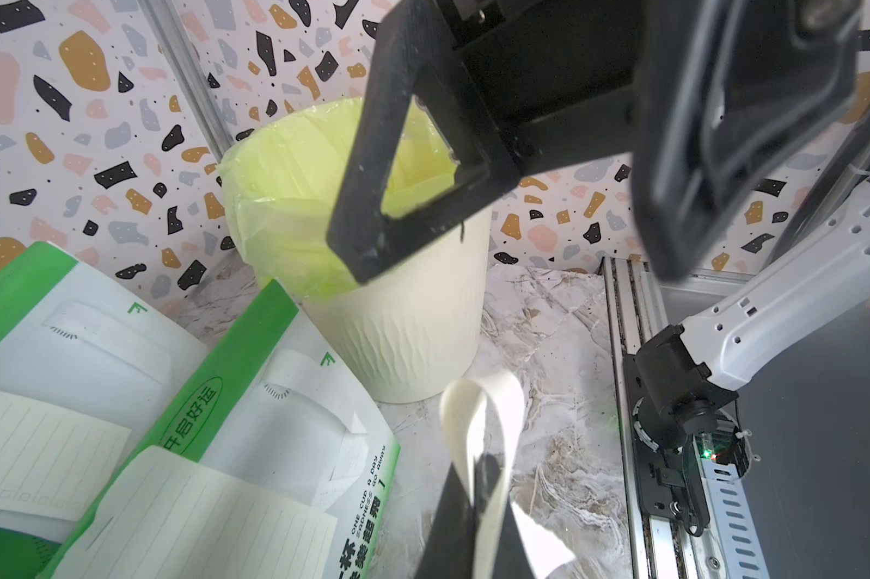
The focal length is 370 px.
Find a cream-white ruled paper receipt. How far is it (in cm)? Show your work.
Position in the image: (185, 521)
Edges: (96, 512), (325, 512)
Apparent size = 325 - 96 = 229 px
True size: about 12.4 cm
Depth = focal length * true size / apparent size = 370 * 12.4 / 229 = 20.0 cm
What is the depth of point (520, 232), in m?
0.702
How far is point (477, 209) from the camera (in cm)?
12.7
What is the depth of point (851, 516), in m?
0.405
